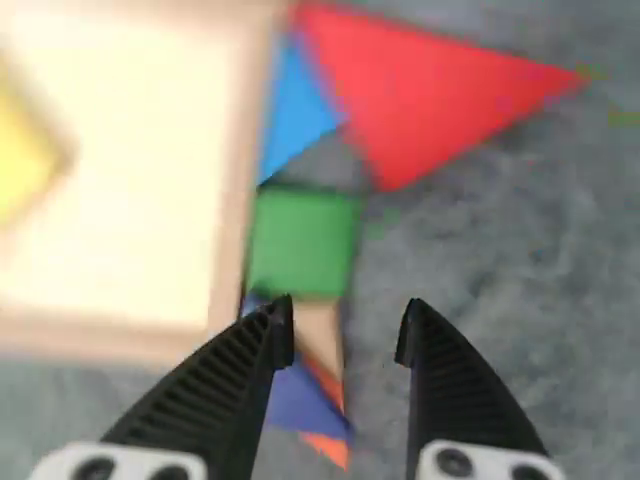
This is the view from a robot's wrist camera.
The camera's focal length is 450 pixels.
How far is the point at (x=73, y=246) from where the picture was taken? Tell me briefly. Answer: Estimated at 165 millimeters.
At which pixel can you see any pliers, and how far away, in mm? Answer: I can't find the pliers in this picture.
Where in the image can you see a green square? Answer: (x=301, y=245)
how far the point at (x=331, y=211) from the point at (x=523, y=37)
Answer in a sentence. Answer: It's about 83 millimeters.
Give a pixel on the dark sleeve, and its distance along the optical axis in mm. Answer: No dark sleeve in view, so I can't say.
